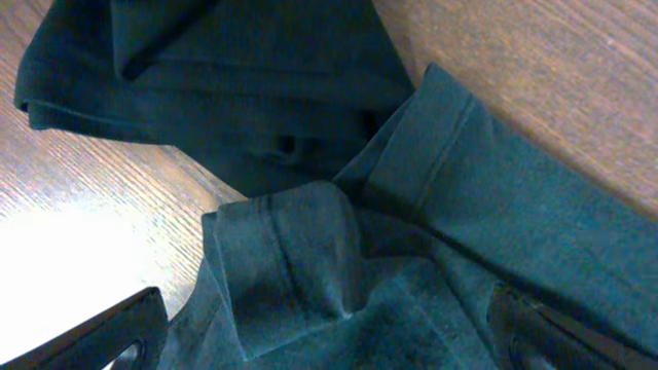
The point at column 295, row 164 and the point at column 275, row 246: which one is nearer to the camera?

point at column 275, row 246

What's the distance from my viewpoint to the point at column 354, row 186? Answer in inches. Roughly is fine. Leave out the unit.

6

the depth at the point at column 422, row 68? Answer in inches. Roughly is fine. Leave out the unit.

6

